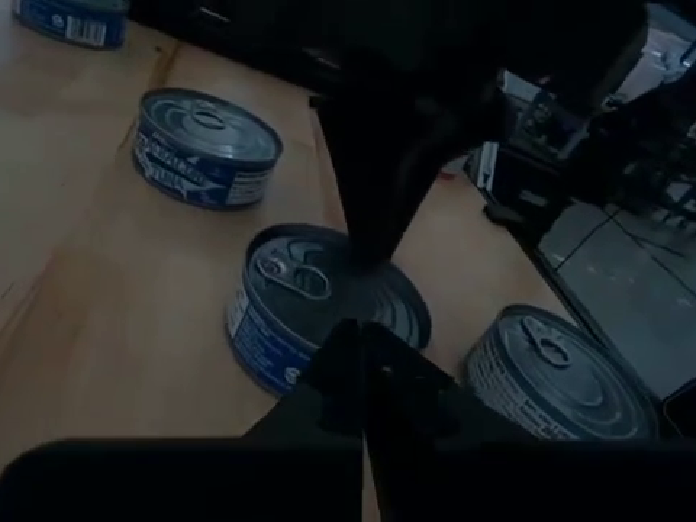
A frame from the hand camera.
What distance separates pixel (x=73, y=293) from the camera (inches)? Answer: Pixel (x=73, y=293) sits 6.9 in from the camera.
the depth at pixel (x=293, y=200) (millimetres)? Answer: The distance from the camera to pixel (x=293, y=200) is 312 mm.
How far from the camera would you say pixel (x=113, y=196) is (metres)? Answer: The depth of pixel (x=113, y=196) is 0.233 m.
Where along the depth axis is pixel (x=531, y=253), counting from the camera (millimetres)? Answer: Along the camera's viewing axis, pixel (x=531, y=253) is 429 mm out.
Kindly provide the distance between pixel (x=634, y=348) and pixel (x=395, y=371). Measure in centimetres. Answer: The real-world distance between pixel (x=634, y=348) and pixel (x=395, y=371) is approximately 285.3 cm.
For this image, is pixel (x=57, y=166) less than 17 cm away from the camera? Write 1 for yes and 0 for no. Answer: 0
